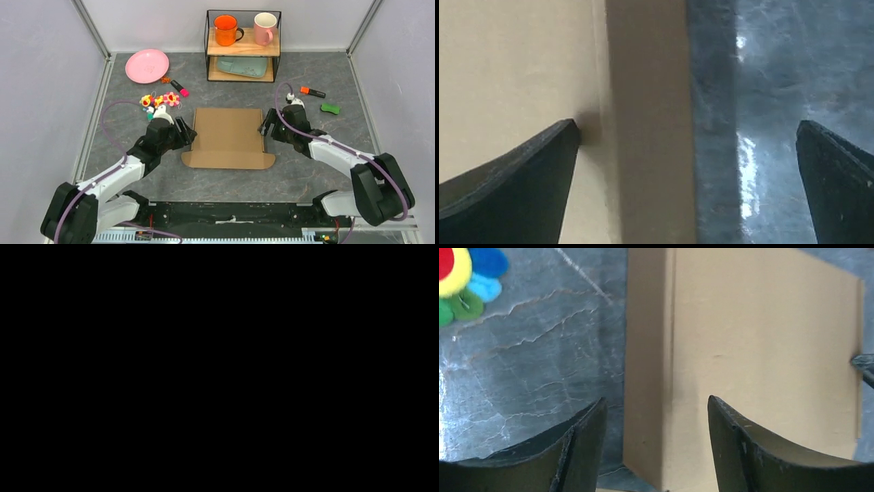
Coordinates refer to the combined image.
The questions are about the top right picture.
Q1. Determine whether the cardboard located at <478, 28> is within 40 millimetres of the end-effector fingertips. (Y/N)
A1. N

